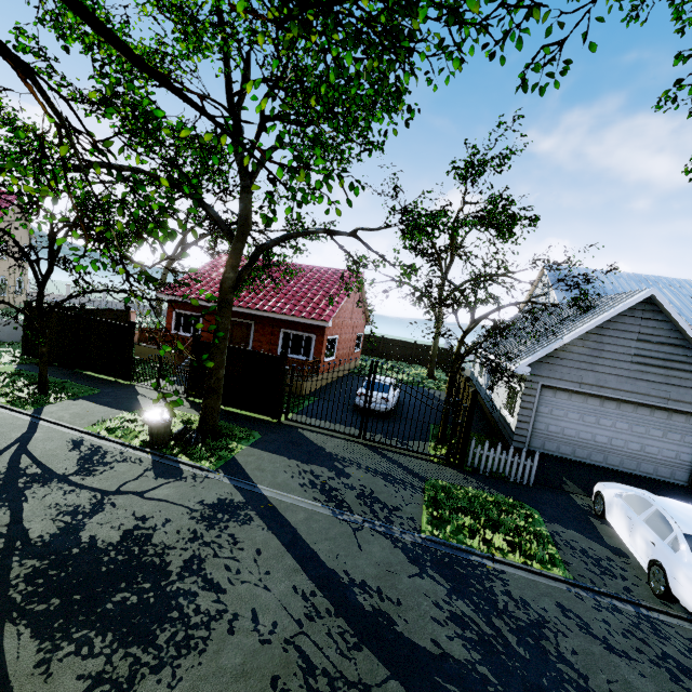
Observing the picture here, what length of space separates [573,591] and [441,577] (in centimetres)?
267

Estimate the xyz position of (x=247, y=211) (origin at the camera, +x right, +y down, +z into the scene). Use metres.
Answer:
(-3.02, -4.12, 10.58)

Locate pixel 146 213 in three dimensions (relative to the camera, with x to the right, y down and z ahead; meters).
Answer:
(-2.93, -1.95, 5.09)

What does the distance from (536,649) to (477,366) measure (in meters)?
22.2

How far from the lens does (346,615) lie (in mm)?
5359

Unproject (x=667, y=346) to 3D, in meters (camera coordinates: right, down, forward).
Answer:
(10.50, 0.02, 11.29)

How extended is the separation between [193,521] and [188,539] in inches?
20.3

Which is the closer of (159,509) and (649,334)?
(159,509)

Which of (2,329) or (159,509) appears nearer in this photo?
(159,509)

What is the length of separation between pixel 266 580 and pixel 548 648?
15.0 ft

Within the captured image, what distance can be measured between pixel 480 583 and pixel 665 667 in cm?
272

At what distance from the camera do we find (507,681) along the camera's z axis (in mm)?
4734

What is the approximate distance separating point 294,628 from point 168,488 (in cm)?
452

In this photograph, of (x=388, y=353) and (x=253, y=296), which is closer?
(x=253, y=296)

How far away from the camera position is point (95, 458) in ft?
28.5

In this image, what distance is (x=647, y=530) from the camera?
752 cm

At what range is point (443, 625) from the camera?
5.46 m

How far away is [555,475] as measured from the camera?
11.4 m

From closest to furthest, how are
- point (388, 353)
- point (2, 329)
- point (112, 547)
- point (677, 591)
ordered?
point (112, 547) → point (677, 591) → point (2, 329) → point (388, 353)

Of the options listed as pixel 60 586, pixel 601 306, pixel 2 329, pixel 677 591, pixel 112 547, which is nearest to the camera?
pixel 60 586

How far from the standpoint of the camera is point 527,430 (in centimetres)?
1251

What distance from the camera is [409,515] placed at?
27.4ft

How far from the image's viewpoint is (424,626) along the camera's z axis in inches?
212
